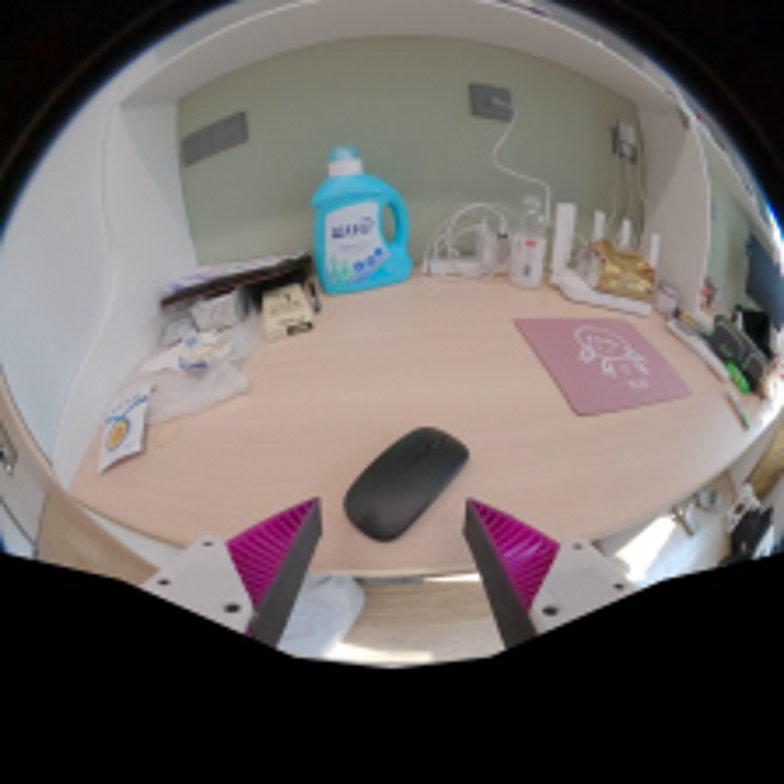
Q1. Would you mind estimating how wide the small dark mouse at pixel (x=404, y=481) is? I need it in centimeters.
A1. about 5.3 centimeters

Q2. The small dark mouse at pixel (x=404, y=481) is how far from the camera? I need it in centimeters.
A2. about 21.6 centimeters

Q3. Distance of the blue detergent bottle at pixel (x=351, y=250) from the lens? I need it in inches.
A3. about 19.2 inches

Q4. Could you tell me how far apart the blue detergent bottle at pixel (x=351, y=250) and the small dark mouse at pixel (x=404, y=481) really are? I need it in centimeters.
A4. about 41.9 centimeters

